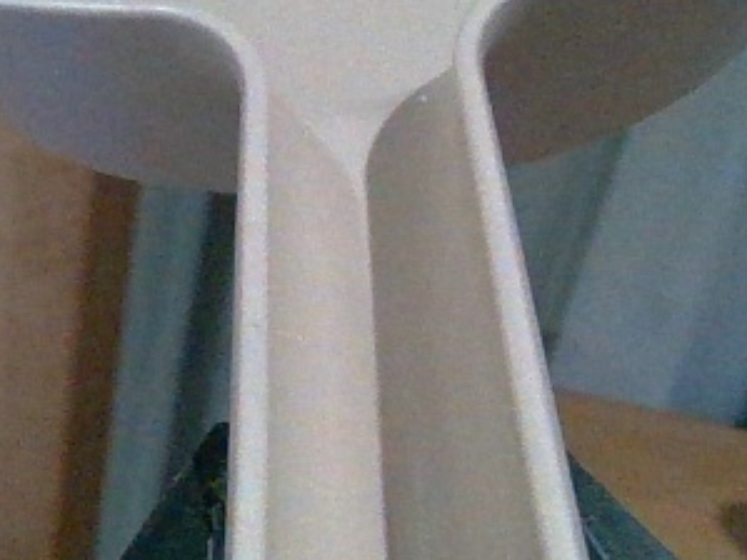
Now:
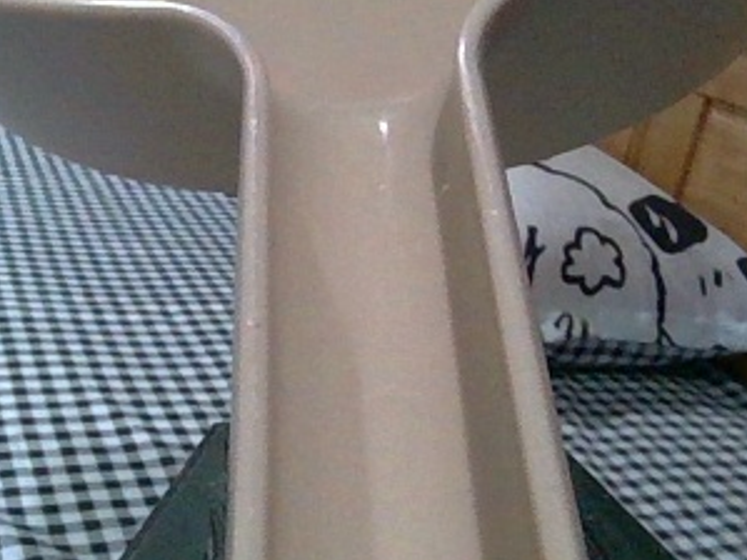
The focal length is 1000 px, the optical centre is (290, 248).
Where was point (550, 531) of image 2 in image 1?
on the gripper
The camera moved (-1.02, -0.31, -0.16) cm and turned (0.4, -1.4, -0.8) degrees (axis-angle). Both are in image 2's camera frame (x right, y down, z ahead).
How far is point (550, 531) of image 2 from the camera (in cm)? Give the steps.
Match in image 1: it moves with the camera, so can't triangulate
Depth ≈ 7.5 cm
